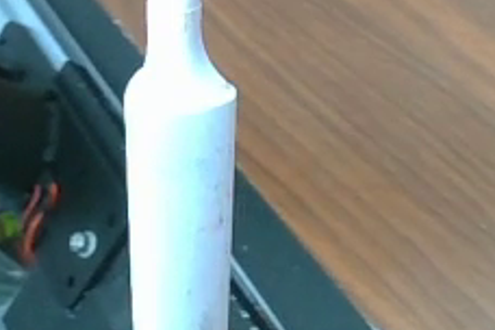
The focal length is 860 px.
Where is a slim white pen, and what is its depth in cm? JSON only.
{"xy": [181, 103], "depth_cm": 9.3}
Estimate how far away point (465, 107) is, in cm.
29.4
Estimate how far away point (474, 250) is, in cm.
28.2
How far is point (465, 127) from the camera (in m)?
0.292
